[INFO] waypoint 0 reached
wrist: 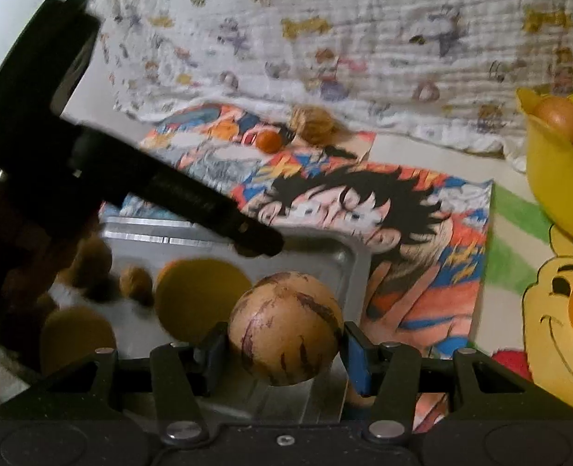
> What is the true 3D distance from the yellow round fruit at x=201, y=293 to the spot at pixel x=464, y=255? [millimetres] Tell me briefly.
Looks like 187 mm.
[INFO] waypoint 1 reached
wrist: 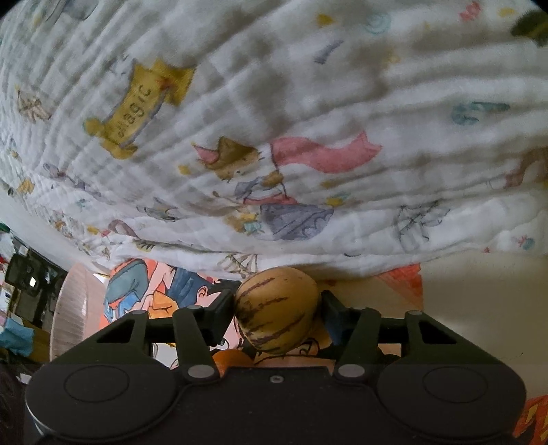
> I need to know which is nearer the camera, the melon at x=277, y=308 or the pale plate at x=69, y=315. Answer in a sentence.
The nearer one is the melon.
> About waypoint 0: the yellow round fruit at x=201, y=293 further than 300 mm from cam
Nope
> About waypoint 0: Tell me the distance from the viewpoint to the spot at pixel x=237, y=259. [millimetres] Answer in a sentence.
It's 282 mm away.
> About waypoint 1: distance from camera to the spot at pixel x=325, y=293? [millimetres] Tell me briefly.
Approximately 129 mm.
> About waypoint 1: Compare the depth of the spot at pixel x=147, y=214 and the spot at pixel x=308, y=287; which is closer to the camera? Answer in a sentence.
Pretty sure it's the spot at pixel x=308, y=287.
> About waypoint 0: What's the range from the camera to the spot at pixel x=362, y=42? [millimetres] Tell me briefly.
Maybe 386 mm.
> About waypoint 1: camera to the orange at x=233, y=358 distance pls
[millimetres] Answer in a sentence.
That's 156 mm.
